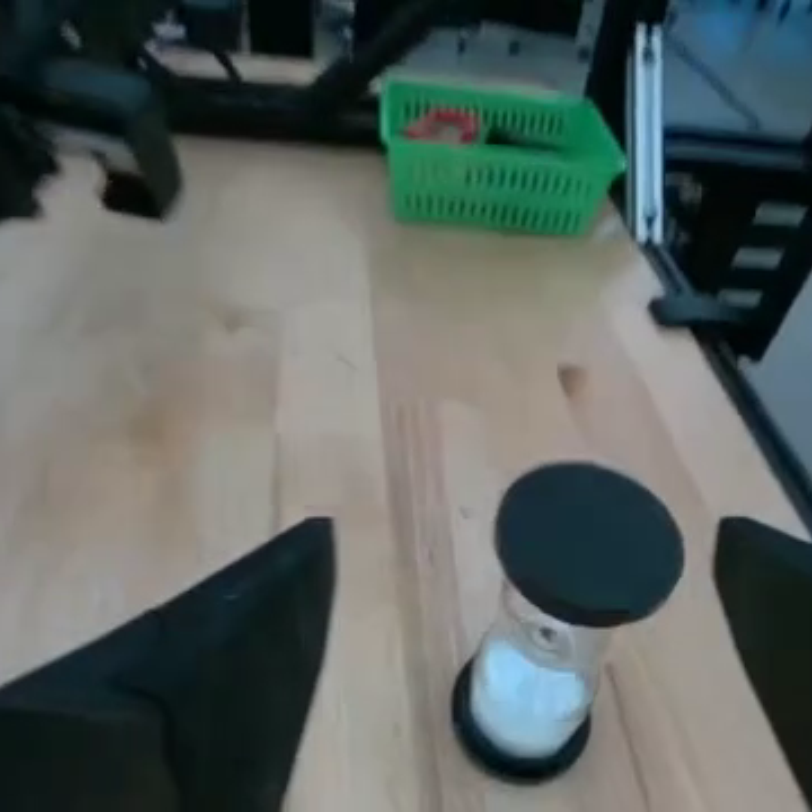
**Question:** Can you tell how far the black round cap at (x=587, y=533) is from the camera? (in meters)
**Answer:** 0.176 m

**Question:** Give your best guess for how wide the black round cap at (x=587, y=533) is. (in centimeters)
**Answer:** 4.5 cm

